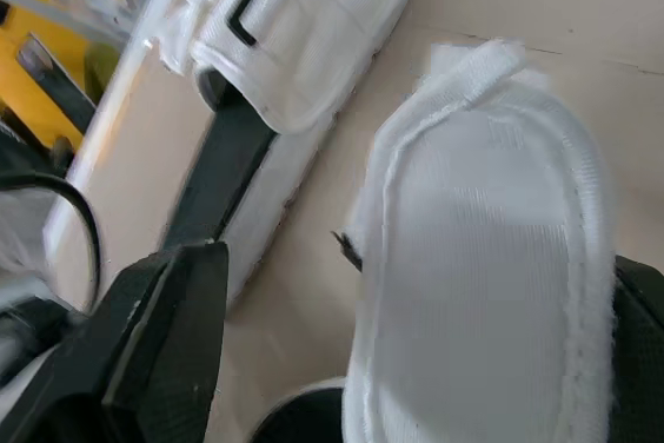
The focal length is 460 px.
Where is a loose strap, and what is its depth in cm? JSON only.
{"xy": [490, 371], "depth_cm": 8.1}
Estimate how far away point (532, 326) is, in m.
0.08
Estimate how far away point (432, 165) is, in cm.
9.4
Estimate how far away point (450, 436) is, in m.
0.08
